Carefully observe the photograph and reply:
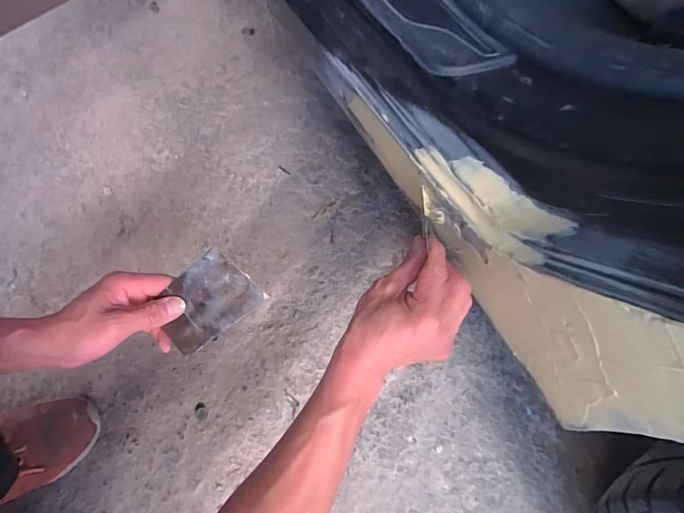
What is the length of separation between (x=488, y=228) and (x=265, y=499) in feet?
0.978

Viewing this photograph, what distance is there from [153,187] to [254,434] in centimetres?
45.4

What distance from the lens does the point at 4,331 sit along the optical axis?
33.1cm

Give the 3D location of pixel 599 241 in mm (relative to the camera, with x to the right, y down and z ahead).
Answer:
(179, -11, 305)

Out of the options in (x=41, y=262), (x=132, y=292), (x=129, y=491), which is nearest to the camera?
(x=132, y=292)

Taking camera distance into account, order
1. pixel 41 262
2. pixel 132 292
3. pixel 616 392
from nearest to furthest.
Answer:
1. pixel 616 392
2. pixel 132 292
3. pixel 41 262

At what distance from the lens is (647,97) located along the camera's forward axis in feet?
1.049

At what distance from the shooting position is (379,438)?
58.2 cm

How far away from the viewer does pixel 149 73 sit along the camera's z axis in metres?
0.777

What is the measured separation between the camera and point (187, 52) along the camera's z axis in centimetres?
80.7

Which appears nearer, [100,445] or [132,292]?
[132,292]

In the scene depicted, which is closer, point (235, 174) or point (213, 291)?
point (213, 291)

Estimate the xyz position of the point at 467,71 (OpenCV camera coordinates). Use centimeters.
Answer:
(11.8, -17.9, 40.2)

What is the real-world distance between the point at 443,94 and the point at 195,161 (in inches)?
19.02

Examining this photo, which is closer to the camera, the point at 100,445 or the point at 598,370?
the point at 598,370

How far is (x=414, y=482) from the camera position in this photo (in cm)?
57.1

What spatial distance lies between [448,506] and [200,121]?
755 mm

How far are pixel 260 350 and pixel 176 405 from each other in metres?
0.147

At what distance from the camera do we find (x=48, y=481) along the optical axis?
49.0 centimetres

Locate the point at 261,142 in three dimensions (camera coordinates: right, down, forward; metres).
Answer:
(-0.153, -0.213, 0.735)

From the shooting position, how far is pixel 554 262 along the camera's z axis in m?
0.318

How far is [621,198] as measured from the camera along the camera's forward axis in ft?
1.029

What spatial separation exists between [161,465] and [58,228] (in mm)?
427
